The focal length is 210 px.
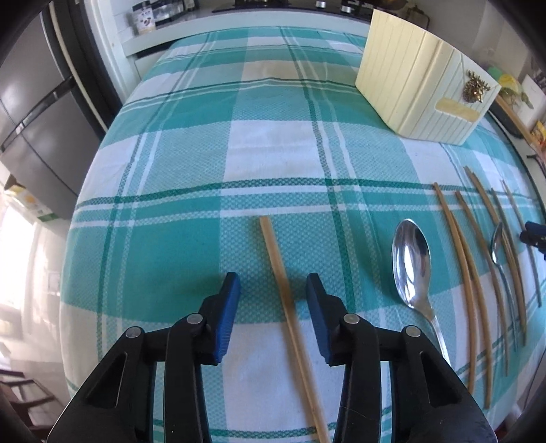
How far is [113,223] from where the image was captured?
0.138 meters

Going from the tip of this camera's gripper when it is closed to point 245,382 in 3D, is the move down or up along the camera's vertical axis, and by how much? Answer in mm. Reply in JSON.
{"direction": "down", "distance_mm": 57}

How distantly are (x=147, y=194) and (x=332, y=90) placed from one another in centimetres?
23.7

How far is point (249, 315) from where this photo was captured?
11.6cm

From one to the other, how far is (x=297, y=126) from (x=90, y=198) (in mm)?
213

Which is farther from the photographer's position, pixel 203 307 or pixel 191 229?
pixel 191 229

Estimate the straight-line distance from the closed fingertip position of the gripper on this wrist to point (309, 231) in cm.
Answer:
4.1

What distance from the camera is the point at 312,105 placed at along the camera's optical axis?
0.647 ft

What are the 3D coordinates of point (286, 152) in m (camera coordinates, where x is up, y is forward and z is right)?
(0.060, 0.166, 0.013)

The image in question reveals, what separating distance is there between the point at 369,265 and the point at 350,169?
8.0 cm

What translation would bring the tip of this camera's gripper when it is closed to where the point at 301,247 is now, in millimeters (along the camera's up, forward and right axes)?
(21, 3, 20)

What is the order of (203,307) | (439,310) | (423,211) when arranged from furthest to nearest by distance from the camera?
(423,211), (439,310), (203,307)

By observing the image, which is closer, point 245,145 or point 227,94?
point 245,145

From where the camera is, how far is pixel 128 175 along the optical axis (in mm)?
158

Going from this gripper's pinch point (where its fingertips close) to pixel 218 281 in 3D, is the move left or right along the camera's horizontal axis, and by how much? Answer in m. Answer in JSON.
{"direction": "left", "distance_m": 0.032}

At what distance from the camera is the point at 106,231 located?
0.443 feet

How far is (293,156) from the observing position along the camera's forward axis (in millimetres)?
165

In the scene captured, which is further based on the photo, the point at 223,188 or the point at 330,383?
the point at 223,188

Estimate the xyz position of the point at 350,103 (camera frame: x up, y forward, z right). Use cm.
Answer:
(14.4, 20.5, 9.4)

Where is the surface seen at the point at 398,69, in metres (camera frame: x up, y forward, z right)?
(0.157, 0.137, 0.128)

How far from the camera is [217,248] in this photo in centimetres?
13.2

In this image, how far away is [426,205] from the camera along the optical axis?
0.489 feet

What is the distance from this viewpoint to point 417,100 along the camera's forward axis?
0.140 meters

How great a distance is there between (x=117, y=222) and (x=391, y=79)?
0.294m

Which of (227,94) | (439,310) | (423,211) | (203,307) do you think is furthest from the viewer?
(227,94)

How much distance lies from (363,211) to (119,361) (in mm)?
167

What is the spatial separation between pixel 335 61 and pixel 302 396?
0.425 m
